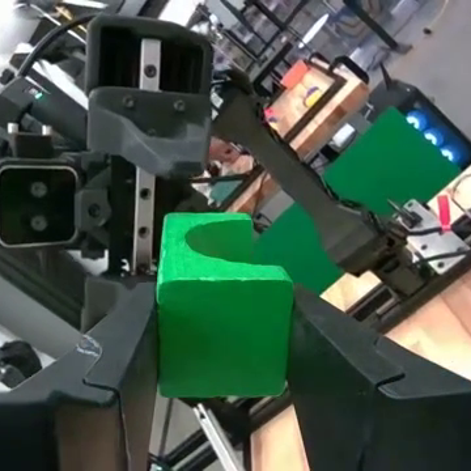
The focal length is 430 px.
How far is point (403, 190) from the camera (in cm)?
142.0
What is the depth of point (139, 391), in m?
0.07
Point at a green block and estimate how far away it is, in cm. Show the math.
Location: (224, 296)
Edge pixels: (158, 305), (292, 305)
Span in the image = 292 − 158 = 134 px
True span ≈ 2.9 cm
Distance from the camera = focal length × true span / span in the image = 430 × 2.9 / 134 = 9.3 cm
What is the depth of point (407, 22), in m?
3.65
